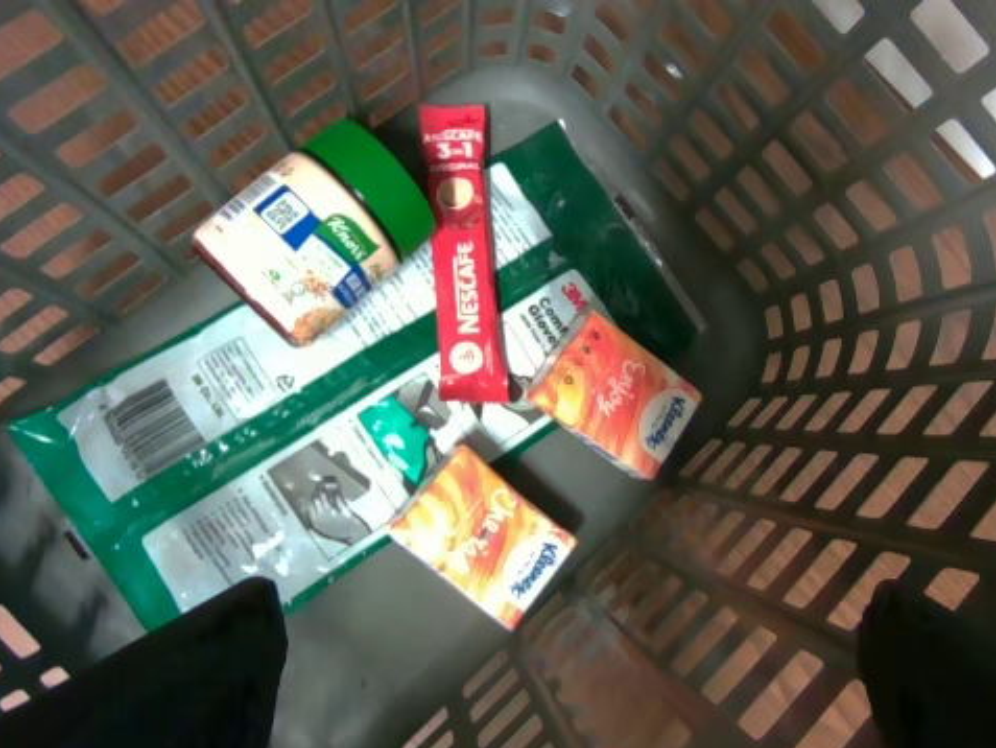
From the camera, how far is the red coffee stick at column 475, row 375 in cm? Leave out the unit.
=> 32.6
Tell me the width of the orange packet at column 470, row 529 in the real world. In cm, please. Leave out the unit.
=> 4.8
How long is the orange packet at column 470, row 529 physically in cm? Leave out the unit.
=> 7.2
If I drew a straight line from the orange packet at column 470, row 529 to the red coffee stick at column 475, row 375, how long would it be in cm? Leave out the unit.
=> 7.3
